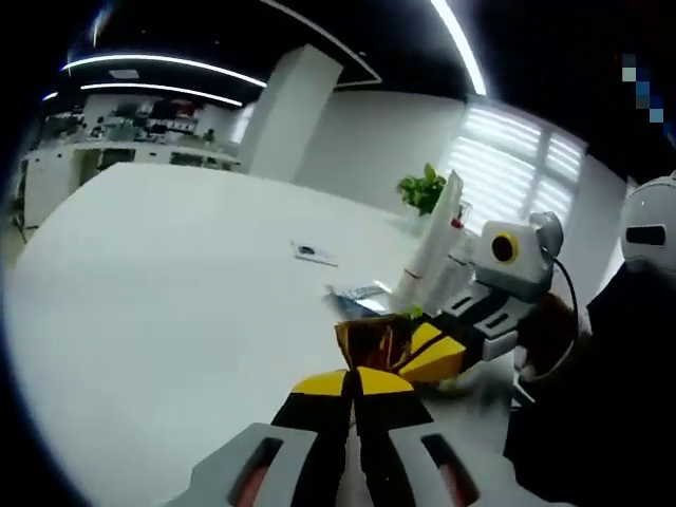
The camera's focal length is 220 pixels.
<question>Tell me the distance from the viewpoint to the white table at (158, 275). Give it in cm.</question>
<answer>About 14.8 centimetres</answer>
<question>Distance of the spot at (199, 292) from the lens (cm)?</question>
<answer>About 15.9 centimetres</answer>
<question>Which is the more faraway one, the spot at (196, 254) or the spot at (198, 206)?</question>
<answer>The spot at (198, 206)</answer>
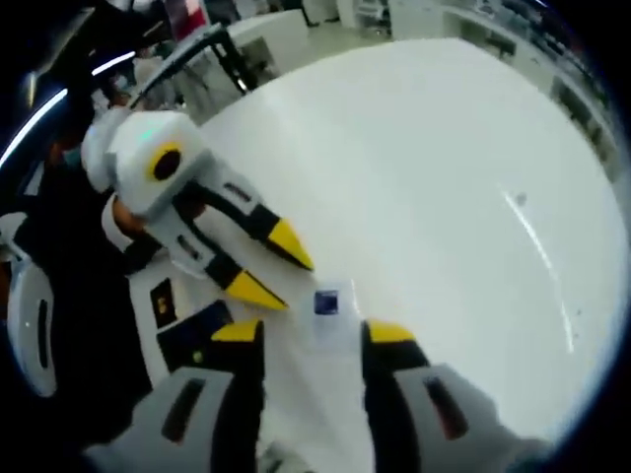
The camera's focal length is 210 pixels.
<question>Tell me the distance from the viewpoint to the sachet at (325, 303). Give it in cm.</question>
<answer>About 18.3 centimetres</answer>
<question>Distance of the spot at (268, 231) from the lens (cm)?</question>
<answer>About 16.4 centimetres</answer>
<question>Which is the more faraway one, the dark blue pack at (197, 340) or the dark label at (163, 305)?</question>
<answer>The dark label</answer>
